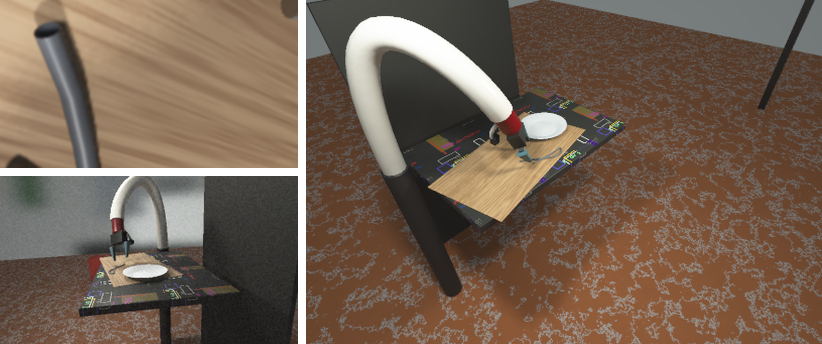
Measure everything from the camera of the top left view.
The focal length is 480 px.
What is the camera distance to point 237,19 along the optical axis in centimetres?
13.3

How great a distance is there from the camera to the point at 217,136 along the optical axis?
16.2 cm

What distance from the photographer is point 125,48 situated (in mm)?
128

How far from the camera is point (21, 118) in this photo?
133mm

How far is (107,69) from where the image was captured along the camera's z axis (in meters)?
0.131

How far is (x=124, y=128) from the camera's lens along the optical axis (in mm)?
147
